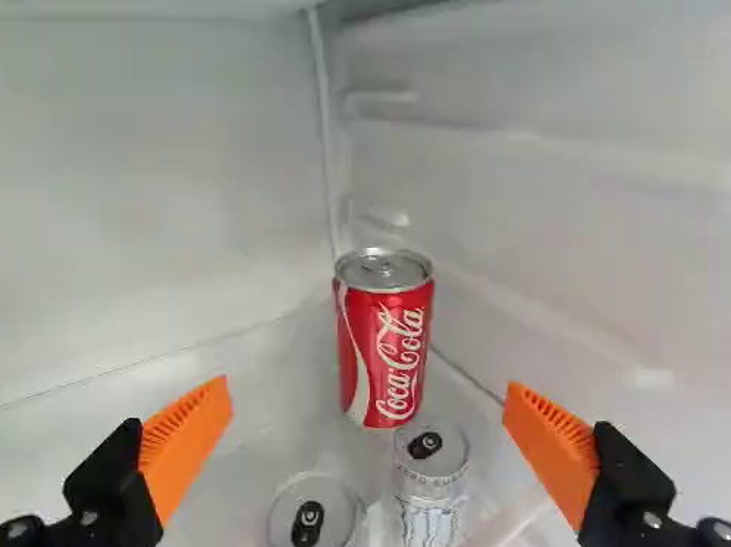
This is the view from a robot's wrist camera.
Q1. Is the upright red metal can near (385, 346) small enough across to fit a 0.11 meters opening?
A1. Yep

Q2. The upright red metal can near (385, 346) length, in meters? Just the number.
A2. 0.111

